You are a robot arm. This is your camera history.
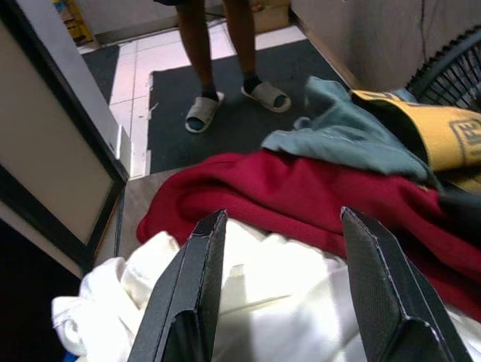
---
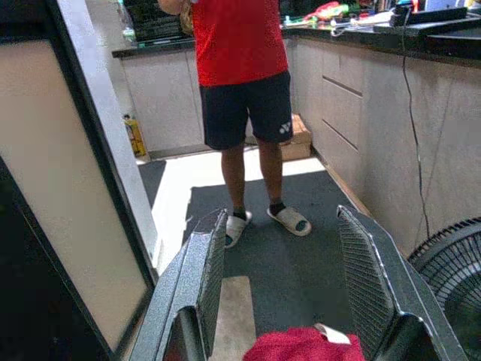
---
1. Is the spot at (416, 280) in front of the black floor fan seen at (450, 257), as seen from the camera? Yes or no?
yes
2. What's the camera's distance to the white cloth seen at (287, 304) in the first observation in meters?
0.125
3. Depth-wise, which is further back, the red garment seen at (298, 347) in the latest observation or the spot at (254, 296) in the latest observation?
spot at (254, 296) in the latest observation
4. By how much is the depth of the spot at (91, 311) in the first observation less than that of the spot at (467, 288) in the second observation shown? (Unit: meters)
0.358
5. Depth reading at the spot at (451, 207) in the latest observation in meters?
0.872
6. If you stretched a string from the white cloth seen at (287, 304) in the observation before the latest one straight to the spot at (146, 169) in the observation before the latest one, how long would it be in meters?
1.094
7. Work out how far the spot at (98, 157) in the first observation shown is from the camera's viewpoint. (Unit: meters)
1.007
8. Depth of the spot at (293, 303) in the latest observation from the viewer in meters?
1.100
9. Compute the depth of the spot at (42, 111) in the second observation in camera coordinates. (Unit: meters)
0.715
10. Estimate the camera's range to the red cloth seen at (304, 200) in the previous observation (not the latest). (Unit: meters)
0.145
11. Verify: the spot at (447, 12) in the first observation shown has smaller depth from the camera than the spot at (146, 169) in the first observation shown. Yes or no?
yes
